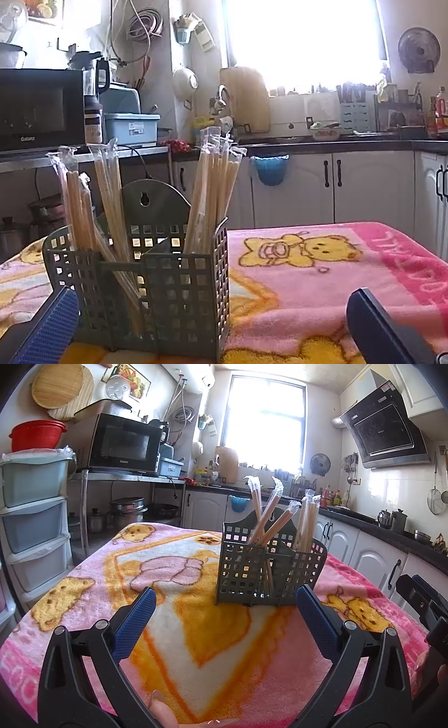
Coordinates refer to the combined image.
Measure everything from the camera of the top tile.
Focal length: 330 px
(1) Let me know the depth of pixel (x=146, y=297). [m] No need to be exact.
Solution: about 0.28 meters
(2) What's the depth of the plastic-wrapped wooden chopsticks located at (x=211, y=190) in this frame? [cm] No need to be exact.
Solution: about 32 centimeters
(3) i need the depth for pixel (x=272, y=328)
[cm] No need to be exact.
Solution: about 31 centimeters
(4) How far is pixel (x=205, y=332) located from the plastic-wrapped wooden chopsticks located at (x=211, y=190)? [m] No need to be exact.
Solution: about 0.13 meters
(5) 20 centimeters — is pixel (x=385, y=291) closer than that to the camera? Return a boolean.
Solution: false
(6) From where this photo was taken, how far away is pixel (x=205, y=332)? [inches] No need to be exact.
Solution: about 11 inches
